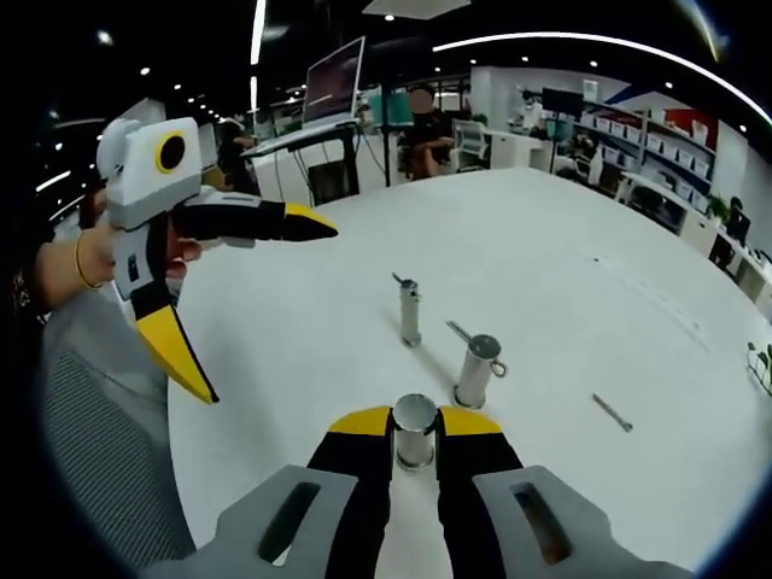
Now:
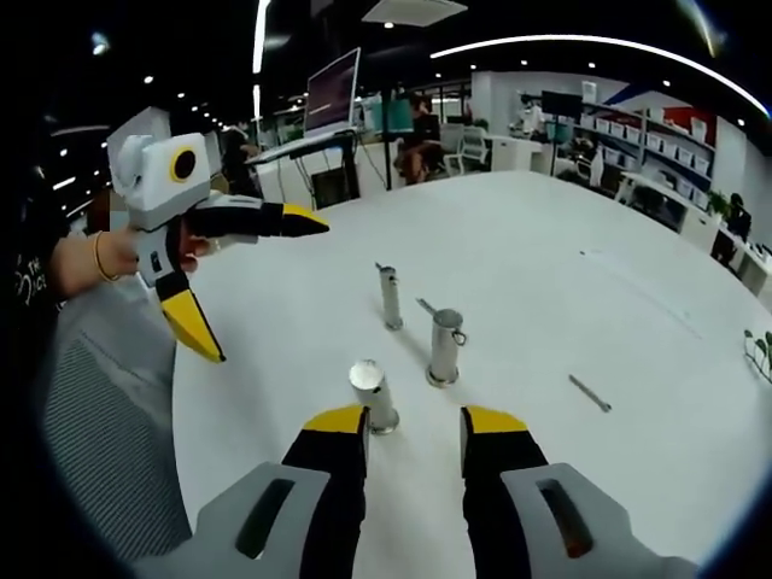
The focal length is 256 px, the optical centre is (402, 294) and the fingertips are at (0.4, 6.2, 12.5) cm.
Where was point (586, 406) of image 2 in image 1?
[608, 426]
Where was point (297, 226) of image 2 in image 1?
[301, 229]
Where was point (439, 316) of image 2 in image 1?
[476, 344]
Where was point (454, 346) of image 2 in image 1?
[488, 375]
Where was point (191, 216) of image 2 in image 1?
[178, 214]
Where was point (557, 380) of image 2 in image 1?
[578, 399]
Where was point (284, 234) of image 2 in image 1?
[285, 238]
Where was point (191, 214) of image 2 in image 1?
[178, 211]
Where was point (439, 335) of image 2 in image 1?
[475, 365]
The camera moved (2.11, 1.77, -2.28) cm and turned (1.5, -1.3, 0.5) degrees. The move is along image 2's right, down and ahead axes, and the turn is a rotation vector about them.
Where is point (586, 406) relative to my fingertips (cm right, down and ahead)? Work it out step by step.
Match in image 1: (608, 426)
Lens distortion: too large to triangulate
Estimated depth ≈ 15.6 cm
Right of the camera ≈ 15.2 cm
Down from the camera ≈ 9.3 cm
Offset = (right, down, depth) - fingertips = (15.2, 9.3, 15.6) - (0.4, 6.2, 12.5) = (14.8, 3.1, 3.1) cm
Between the fingers? no
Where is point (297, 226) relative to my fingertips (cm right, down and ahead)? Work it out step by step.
Match in image 1: (301, 229)
Lens distortion: too large to triangulate
Estimated depth ≈ 21.4 cm
Right of the camera ≈ -9.6 cm
Down from the camera ≈ -6.2 cm
Offset = (right, down, depth) - fingertips = (-9.6, -6.2, 21.4) - (0.4, 6.2, 12.5) = (-10.0, -12.4, 8.9) cm
Between the fingers? no
